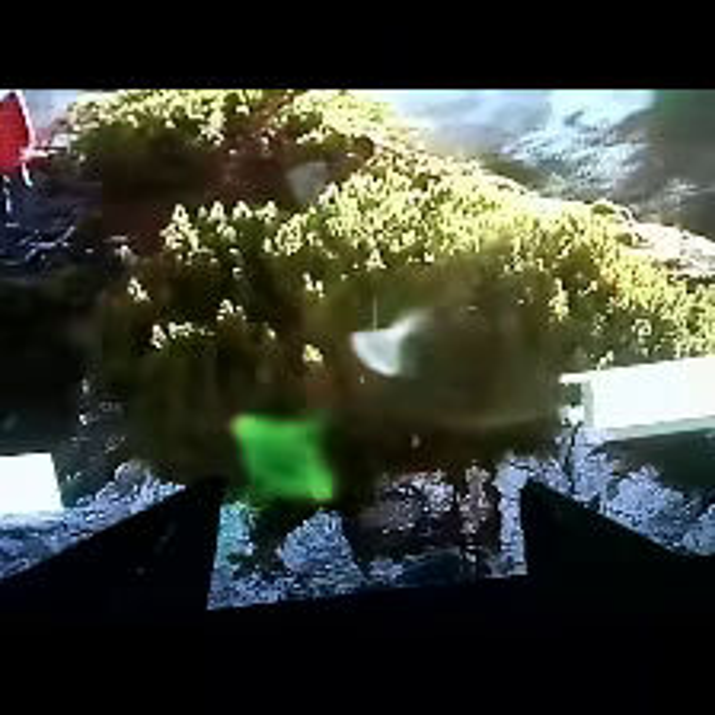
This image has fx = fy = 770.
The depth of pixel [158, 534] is 13.8 centimeters.
